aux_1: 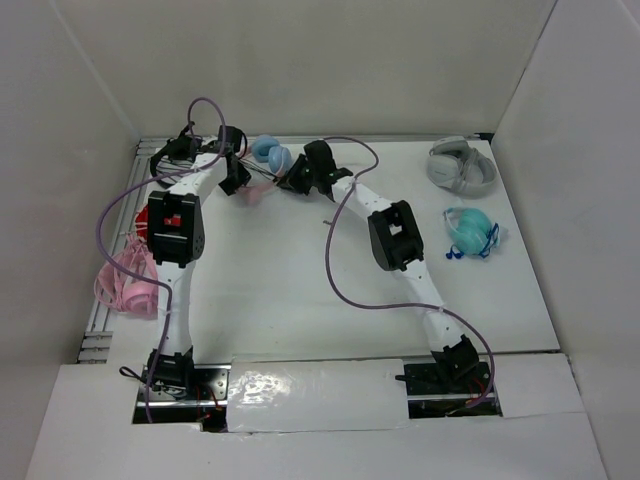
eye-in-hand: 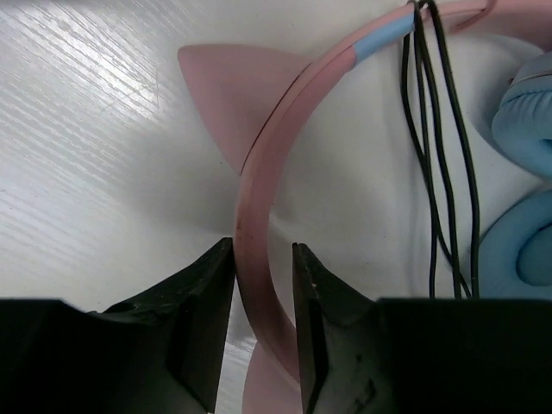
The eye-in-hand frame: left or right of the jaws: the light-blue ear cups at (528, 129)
right
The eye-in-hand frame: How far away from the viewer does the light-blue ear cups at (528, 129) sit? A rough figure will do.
approximately 6 inches
